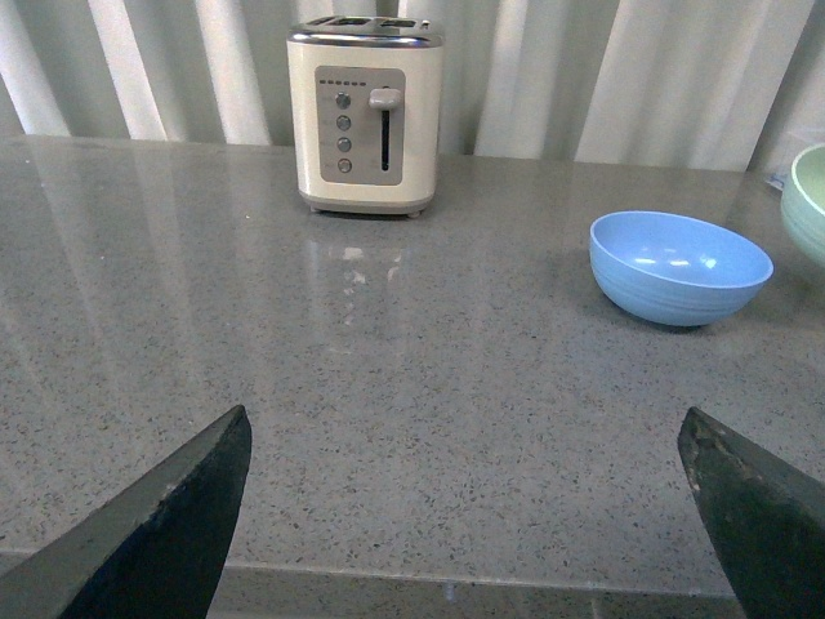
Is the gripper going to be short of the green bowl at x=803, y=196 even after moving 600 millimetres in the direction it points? No.
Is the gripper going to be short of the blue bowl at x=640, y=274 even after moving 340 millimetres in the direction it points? No.
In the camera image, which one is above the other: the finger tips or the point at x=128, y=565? The finger tips appear above the point at x=128, y=565 in the camera image.
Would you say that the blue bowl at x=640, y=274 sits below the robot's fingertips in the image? No.
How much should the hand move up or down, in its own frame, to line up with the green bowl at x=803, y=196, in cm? It's 4.1 centimetres down in the gripper's frame.
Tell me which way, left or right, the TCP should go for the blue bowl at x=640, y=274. From what I can see, right.
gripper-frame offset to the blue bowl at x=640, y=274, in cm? Shift 15.3 centimetres right, 8.6 centimetres down and 25.3 centimetres forward.
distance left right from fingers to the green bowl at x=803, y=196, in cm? For the green bowl at x=803, y=196: 27.8 centimetres right.
